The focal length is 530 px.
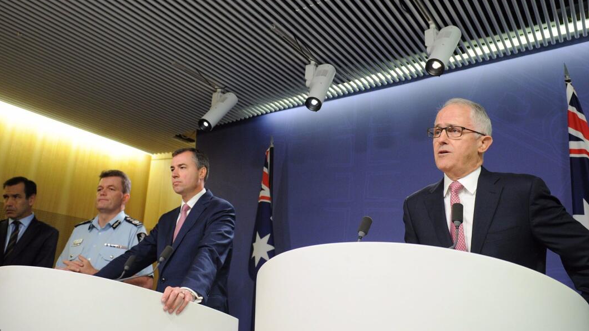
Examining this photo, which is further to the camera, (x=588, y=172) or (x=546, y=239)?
(x=588, y=172)

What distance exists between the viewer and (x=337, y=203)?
4838 mm

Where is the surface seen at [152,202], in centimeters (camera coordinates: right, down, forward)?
(-194, 51, 713)

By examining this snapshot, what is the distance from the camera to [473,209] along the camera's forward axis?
209 centimetres

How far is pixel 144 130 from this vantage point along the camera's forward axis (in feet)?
20.5

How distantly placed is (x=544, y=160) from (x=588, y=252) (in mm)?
2283

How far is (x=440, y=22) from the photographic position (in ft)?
12.6

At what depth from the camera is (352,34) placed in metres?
4.07

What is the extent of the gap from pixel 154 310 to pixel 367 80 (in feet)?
11.2

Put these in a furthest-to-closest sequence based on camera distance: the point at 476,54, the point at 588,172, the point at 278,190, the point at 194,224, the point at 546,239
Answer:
the point at 278,190
the point at 476,54
the point at 588,172
the point at 194,224
the point at 546,239

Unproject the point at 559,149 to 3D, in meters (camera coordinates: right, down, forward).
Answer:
(1.95, -0.12, 3.94)

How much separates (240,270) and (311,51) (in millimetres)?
2321

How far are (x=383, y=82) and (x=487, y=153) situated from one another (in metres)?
1.17

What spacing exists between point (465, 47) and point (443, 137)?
214cm

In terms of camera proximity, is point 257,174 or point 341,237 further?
point 257,174

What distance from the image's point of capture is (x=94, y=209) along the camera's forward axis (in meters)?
6.52

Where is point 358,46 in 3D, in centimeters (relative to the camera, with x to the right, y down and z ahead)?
(51, -96, 426)

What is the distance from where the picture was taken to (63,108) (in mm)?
5667

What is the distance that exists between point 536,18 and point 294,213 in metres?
2.65

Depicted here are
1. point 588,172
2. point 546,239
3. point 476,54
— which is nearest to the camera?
point 546,239

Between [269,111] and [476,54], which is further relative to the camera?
[269,111]

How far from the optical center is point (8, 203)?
15.0 feet

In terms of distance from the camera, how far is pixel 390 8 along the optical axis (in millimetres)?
3742
